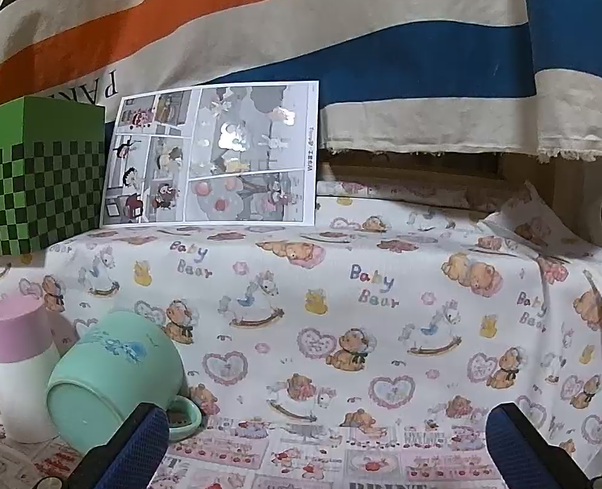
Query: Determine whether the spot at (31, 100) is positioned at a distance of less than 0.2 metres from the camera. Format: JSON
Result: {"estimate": false}
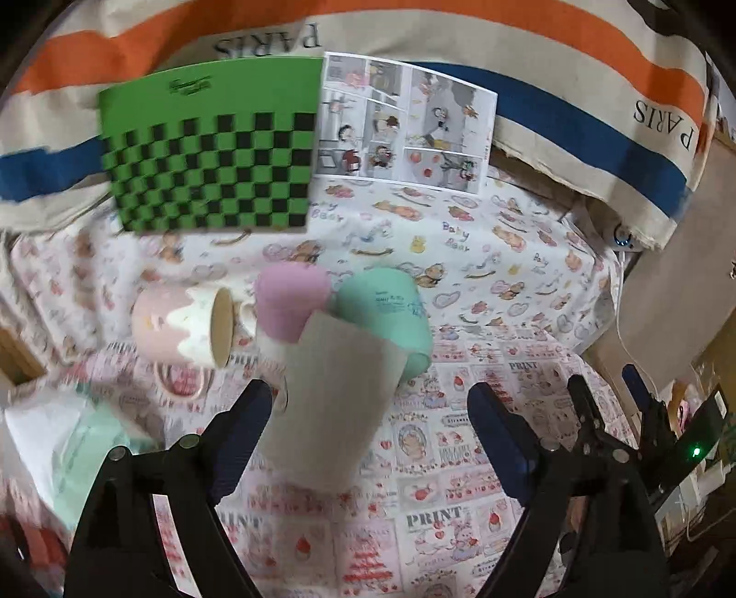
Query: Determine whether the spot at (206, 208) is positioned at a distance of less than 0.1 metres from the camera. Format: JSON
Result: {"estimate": false}
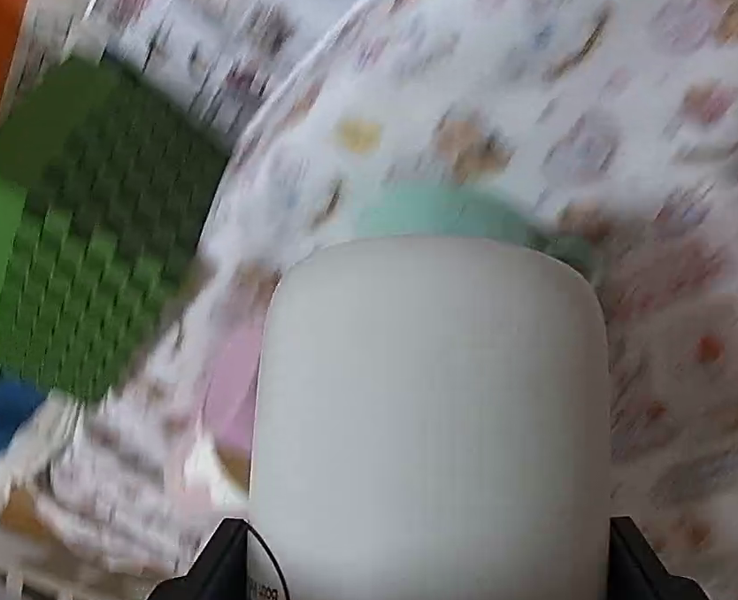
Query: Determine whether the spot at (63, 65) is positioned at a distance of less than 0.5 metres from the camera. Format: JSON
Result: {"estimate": true}
